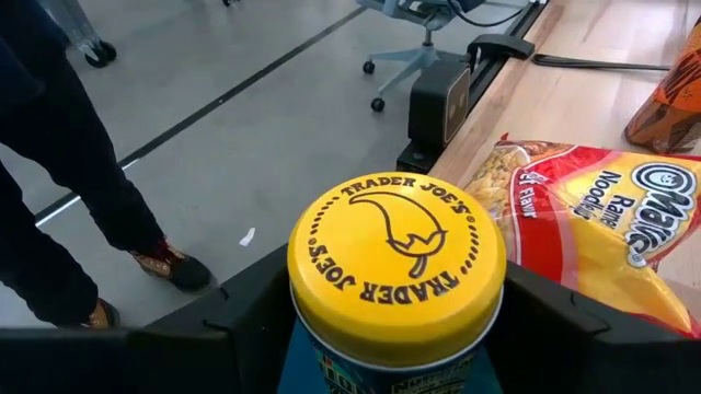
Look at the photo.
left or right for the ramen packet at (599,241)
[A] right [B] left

[A]

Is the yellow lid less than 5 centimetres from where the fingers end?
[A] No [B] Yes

[B]

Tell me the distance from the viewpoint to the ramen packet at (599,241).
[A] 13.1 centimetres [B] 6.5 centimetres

[A]

